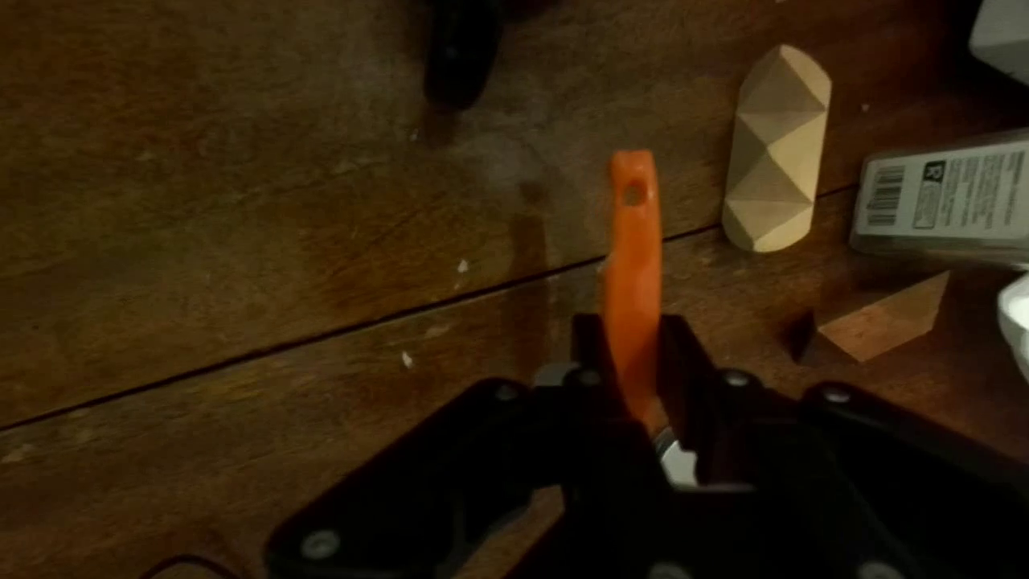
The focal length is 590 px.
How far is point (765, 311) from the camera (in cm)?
24.5
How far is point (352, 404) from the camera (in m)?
0.216
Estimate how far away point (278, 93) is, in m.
0.199
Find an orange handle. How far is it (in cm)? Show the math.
Position in the image: (633, 260)
Edge pixels: (604, 293), (660, 291)
Apparent size = √((660 - 604)² + (293 - 291)²) = 56 px
Actual size ≈ 1.5 cm
Depth = focal length × actual size / apparent size = 590 × 1.5 / 56 = 15.8 cm
